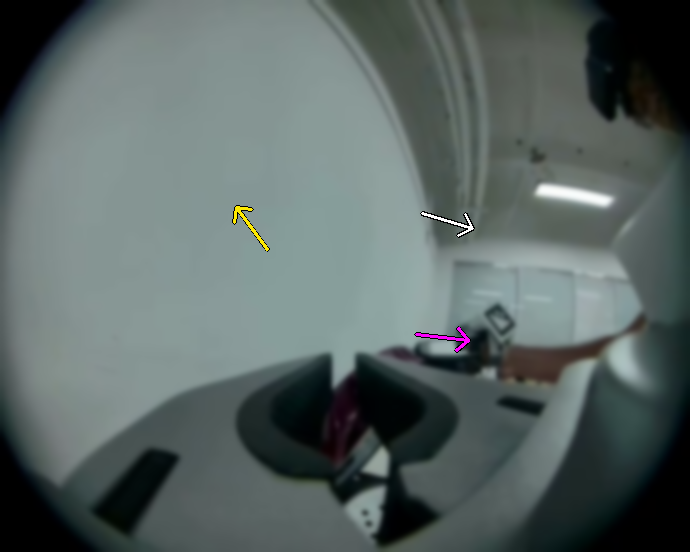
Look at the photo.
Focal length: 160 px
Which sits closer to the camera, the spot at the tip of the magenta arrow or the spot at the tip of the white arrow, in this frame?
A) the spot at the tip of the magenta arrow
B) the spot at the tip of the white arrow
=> A) the spot at the tip of the magenta arrow
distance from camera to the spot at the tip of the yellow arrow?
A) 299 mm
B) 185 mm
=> B) 185 mm
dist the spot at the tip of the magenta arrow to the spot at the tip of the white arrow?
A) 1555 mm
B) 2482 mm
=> B) 2482 mm
